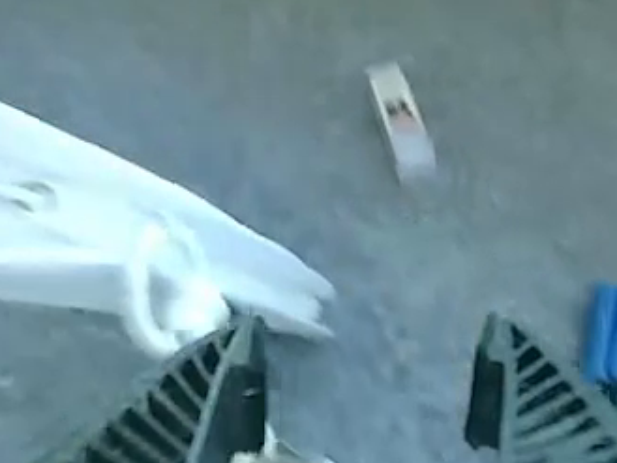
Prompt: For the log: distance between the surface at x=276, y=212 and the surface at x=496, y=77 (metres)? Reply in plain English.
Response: 0.128 metres or so.

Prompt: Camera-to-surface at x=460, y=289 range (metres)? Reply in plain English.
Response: The surface at x=460, y=289 sits about 0.333 metres away.

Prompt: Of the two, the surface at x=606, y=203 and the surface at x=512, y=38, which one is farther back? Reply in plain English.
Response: The surface at x=512, y=38 sits farther back.

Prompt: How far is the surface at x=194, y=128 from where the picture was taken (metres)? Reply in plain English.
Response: Somewhere near 0.405 metres.

